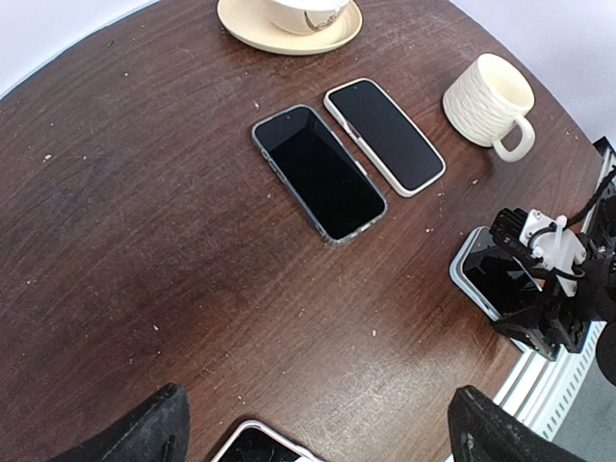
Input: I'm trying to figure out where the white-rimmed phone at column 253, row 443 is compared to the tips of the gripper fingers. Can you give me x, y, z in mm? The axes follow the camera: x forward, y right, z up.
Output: (137, -53, -115)
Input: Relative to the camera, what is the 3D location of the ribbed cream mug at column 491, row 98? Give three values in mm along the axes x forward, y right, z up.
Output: (310, 200, 163)
